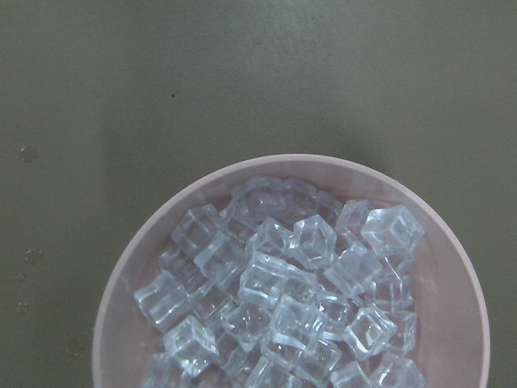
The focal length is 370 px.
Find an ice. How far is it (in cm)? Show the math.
Position in the image: (162, 301)
Edge pixels: (150, 284), (178, 319)
Span in the image = sqrt((178 - 150)**2 + (319 - 284)**2) = 45 px
Physical span ~ 2.7 cm
Depth = focal length * physical span / span in the image = 370 * 2.7 / 45 = 22.2 cm
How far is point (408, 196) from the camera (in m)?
0.192
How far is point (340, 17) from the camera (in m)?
0.284
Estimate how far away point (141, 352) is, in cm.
22.2
